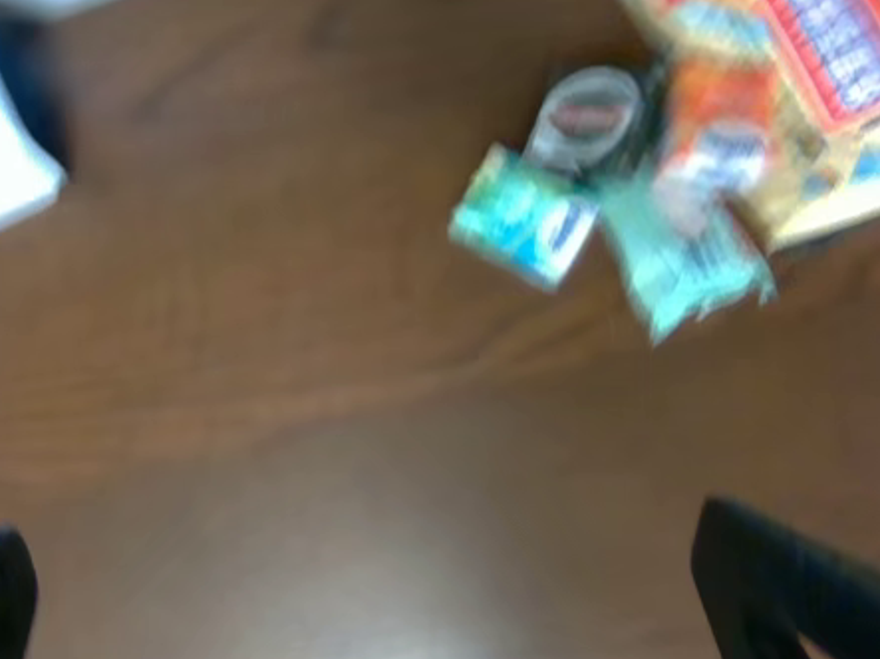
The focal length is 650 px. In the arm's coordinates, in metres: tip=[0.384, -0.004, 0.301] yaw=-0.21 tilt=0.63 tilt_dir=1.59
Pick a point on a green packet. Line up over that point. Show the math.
Green packet: pixel (525, 215)
Going straight down, the gripper lands at: (430, 480)
Offset right in the picture ≈ 0.060 m
Offset up in the picture ≈ 0.156 m
Picture right, in the arm's axes = (cos(yaw), sin(yaw)) = (cos(-0.21), sin(-0.21)) = (0.978, -0.208)
Picture up, in the arm's axes = (-sin(yaw), cos(yaw)) = (0.208, 0.978)
Move = offset right × picture right + offset up × picture up = 0.060 × (0.978, -0.208) + 0.156 × (0.208, 0.978) = (0.091, 0.140) m
Target = tip + move = (0.384, -0.004) + (0.091, 0.140) = (0.475, 0.136) m
Distance to move = √(0.091² + 0.140²) = 0.167 m
Lined up before moving (within 0.02 m)? 0.167 ≥ 0.02, so no
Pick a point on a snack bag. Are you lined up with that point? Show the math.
Snack bag: pixel (875, 153)
Going straight down, the gripper lands at: (430, 480)
Offset right in the picture ≈ 0.237 m
Offset up in the picture ≈ 0.173 m
Picture right, in the arm's axes = (cos(yaw), sin(yaw)) = (cos(-0.21), sin(-0.21)) = (0.978, -0.208)
Picture up, in the arm's axes = (-sin(yaw), cos(yaw)) = (0.208, 0.978)
Move = offset right × picture right + offset up × picture up = 0.237 × (0.978, -0.208) + 0.173 × (0.208, 0.978) = (0.268, 0.120) m
Target = tip + move = (0.384, -0.004) + (0.268, 0.120) = (0.652, 0.116) m
Distance to move = √(0.268² + 0.120²) = 0.294 m
Lined up (within 0.02 m)? 0.294 ≥ 0.02, so no
